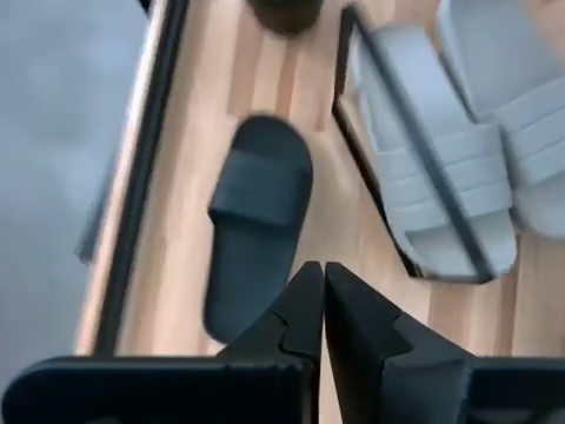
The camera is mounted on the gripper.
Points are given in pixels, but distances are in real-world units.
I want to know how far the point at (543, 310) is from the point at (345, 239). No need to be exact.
0.23 meters
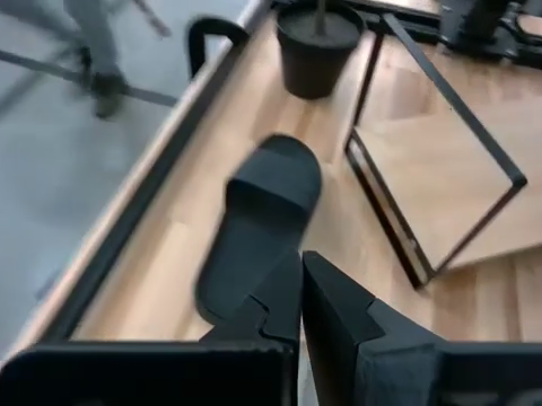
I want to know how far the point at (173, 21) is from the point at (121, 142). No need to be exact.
1.01 meters
